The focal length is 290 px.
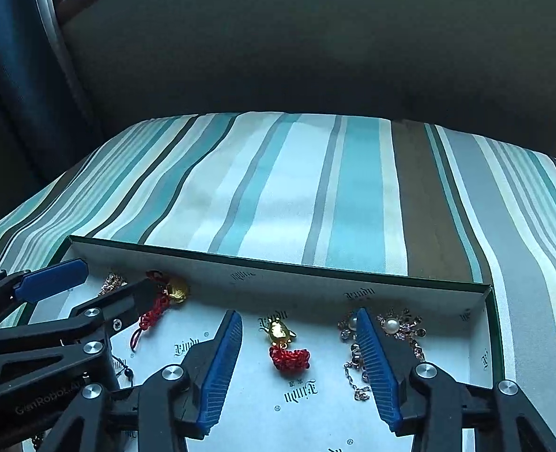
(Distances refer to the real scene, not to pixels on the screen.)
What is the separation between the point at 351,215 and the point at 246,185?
103mm

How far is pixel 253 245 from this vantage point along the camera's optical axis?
0.221 meters

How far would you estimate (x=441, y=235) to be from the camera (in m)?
0.209

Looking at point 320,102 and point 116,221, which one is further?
point 320,102

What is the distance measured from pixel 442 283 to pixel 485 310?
33 mm

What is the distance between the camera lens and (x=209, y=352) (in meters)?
0.085

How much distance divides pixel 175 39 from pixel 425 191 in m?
0.629

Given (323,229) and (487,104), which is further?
(487,104)

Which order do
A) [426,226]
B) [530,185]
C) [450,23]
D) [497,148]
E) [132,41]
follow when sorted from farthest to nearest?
[132,41]
[450,23]
[497,148]
[530,185]
[426,226]

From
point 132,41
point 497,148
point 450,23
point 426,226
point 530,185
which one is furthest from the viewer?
point 132,41

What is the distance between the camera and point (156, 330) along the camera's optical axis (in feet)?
0.589

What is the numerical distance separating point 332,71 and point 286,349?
1.815ft

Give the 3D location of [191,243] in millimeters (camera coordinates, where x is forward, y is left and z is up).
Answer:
(231, 72, -14)

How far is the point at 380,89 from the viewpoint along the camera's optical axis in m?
0.528

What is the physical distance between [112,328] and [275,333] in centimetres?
9.3

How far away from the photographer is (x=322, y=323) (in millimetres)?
167

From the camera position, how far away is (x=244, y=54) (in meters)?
0.545

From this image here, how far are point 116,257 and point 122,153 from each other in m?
0.288

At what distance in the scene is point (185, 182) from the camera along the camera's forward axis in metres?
0.297

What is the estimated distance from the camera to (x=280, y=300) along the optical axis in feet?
0.582

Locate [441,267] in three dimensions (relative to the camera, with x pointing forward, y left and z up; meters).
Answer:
(0.180, -0.116, -0.028)

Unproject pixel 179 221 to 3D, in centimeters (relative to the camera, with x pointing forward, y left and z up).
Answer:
(25.8, 9.2, 0.5)

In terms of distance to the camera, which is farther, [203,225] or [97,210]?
[97,210]
